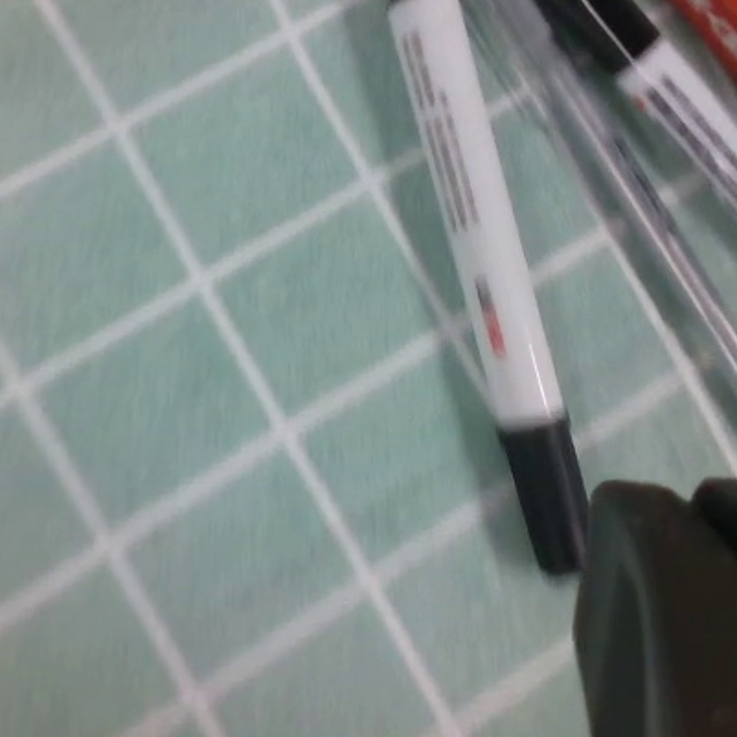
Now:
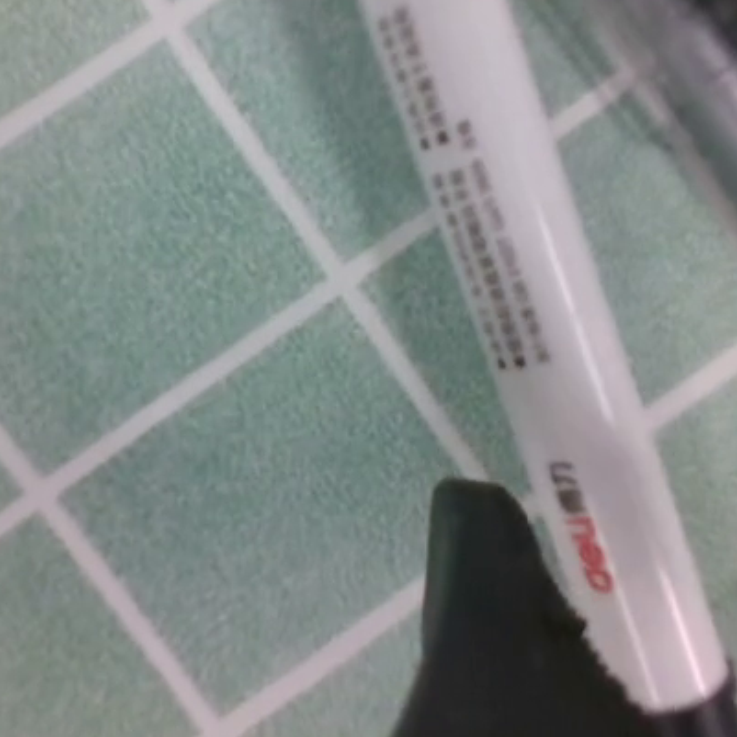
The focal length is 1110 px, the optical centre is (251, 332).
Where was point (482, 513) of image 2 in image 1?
on the gripper
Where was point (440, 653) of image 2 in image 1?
on the gripper
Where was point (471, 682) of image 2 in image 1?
on the gripper
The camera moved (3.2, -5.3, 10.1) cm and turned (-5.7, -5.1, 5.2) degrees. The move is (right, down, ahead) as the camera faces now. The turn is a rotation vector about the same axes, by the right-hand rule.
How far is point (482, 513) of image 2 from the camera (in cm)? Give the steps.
Same point in image 1: it moves with the camera, so can't triangulate
Depth by eye ≈ 10.6 cm
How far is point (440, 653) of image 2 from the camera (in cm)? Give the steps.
Same point in image 1: it moves with the camera, so can't triangulate
Depth by eye ≈ 7.8 cm
